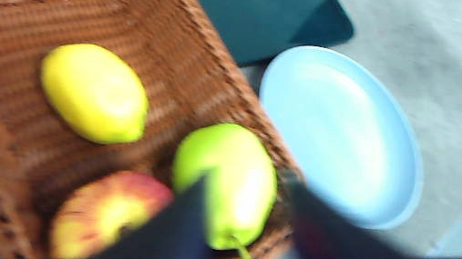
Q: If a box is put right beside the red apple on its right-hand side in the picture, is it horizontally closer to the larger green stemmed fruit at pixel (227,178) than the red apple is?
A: Yes.
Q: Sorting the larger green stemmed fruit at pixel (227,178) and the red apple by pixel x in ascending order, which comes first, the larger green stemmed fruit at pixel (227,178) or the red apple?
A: The red apple.
